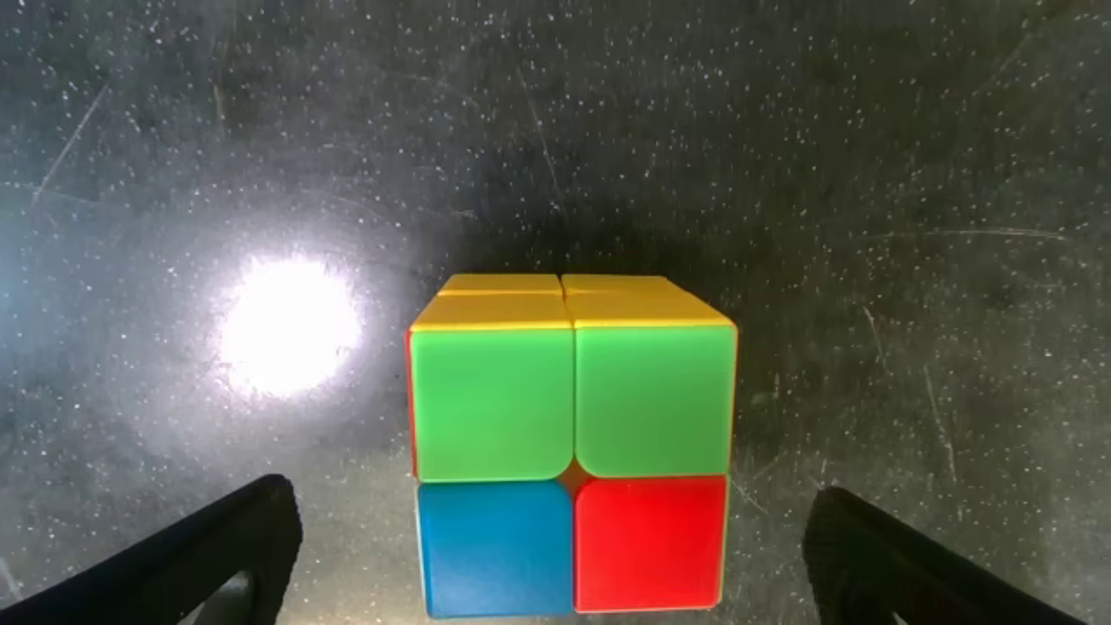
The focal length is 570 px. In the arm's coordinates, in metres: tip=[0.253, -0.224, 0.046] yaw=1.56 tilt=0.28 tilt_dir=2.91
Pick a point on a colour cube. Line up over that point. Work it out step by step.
Colour cube: pixel (570, 469)
Where the gripper would land: (554, 492)
Error right in the picture ≈ 0.002 m
Error up in the picture ≈ 0.009 m
Picture right, in the arm's axes = (cos(yaw), sin(yaw)) = (cos(1.56), sin(1.56)) = (0.011, 1.000)
Picture up, in the arm's axes = (-sin(yaw), cos(yaw)) = (-1.000, 0.011)
Move = error right * picture right + error up * picture up = 0.002 * (0.011, 1.000) + 0.009 * (-1.000, 0.011) = (-0.009, 0.002) m
Target = tip + move = (0.253, -0.224) + (-0.009, 0.002) = (0.244, -0.222) m
Distance to move = sqrt((-0.009)^2 + 0.002^2) = 0.009 m
Lined up already (within 0.02 m)? 0.009 < 0.02, so yes
